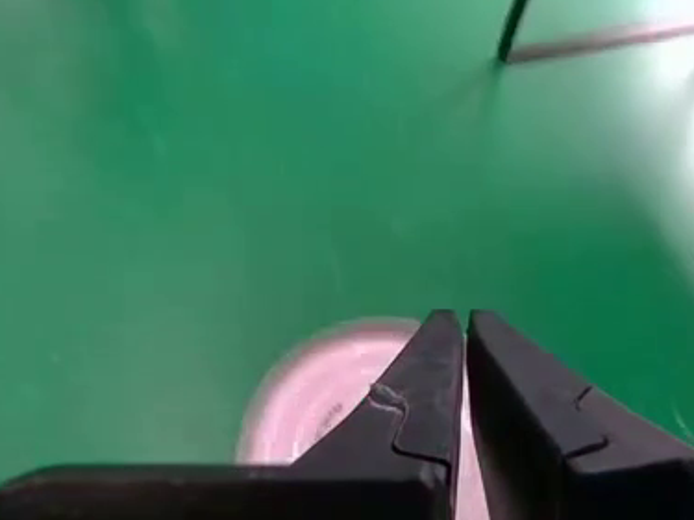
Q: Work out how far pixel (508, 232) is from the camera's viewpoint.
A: It's 29.4 cm away.
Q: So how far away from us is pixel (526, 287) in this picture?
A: Its depth is about 28.0 cm.
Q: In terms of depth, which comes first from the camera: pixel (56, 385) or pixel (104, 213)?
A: Closer: pixel (56, 385)
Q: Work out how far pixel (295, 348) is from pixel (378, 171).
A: I get 10.3 cm.
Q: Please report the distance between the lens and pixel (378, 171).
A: Roughly 30.8 cm.
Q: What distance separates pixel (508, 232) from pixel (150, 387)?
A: approx 17.5 cm
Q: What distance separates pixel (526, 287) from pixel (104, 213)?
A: The distance is about 19.8 cm.
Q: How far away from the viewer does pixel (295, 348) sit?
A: I'd say 26.1 cm.
